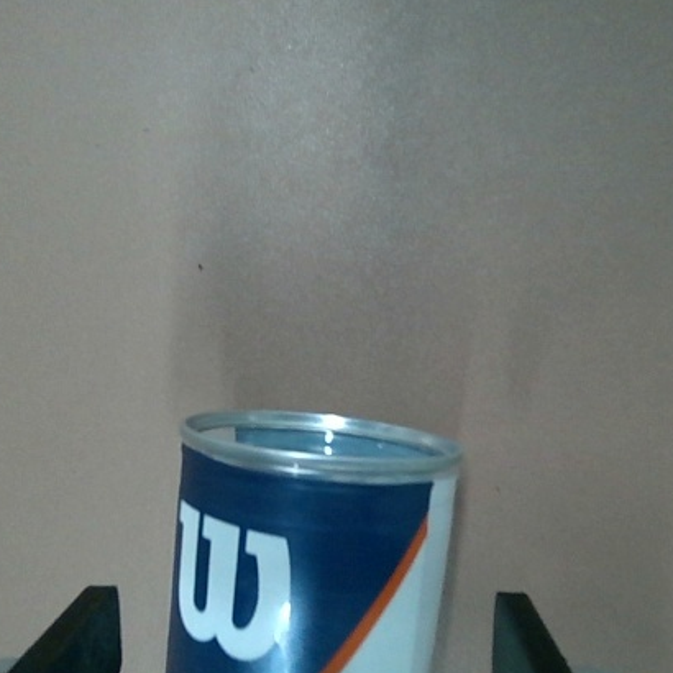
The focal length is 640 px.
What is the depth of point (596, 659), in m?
0.211
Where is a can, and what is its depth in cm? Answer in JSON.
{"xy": [315, 519], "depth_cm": 14.1}
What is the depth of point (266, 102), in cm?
20.7
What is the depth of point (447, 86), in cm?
20.2
